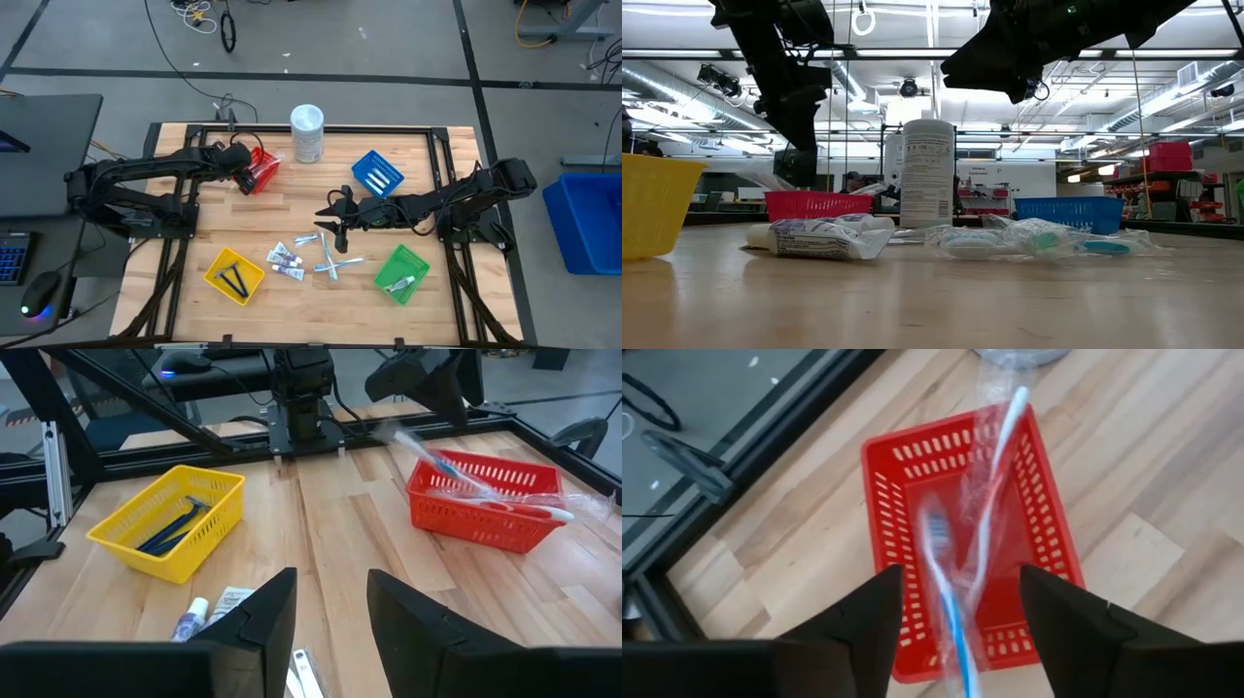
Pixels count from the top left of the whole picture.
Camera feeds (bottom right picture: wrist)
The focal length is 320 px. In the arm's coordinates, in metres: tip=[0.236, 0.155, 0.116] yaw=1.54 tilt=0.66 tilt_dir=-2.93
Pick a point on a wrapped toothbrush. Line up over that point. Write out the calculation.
Wrapped toothbrush: at (948, 591)
Going straight down, the gripper lands at: (979, 597)
Gap right in the picture ≈ -0.017 m
Gap up in the picture ≈ 0.002 m
Picture right, in the arm's axes = (cos(yaw), sin(yaw)) = (cos(1.54), sin(1.54)) = (0.031, 1.000)
Picture up, in the arm's axes = (-sin(yaw), cos(yaw)) = (-1.000, 0.031)
Move = gap right × picture right + gap up × picture up = -0.017 × (0.031, 1.000) + 0.002 × (-1.000, 0.031) = (-0.003, -0.017) m
Target = tip + move = (0.236, 0.155) + (-0.003, -0.017) = (0.233, 0.138) m
Length of the move = √((-0.003)² + (-0.017)²) = 0.017 m
Already lined up (within 0.02 m)? 0.017 < 0.02, so yes
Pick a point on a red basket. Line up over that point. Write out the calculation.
Red basket: at (878, 455)
Going straight down, the gripper lands at: (979, 597)
Gap right in the picture ≈ -0.063 m
Gap up in the picture ≈ 0.094 m
Picture right, in the arm's axes = (cos(yaw), sin(yaw)) = (cos(1.54), sin(1.54)) = (0.031, 1.000)
Picture up, in the arm's axes = (-sin(yaw), cos(yaw)) = (-1.000, 0.031)
Move = gap right × picture right + gap up × picture up = -0.063 × (0.031, 1.000) + 0.094 × (-1.000, 0.031) = (-0.096, -0.060) m
Target = tip + move = (0.236, 0.155) + (-0.096, -0.060) = (0.140, 0.095) m
Length of the move = √((-0.096)² + (-0.060)²) = 0.113 m
Already lined up (within 0.02 m)? 0.113 ≥ 0.02, so no
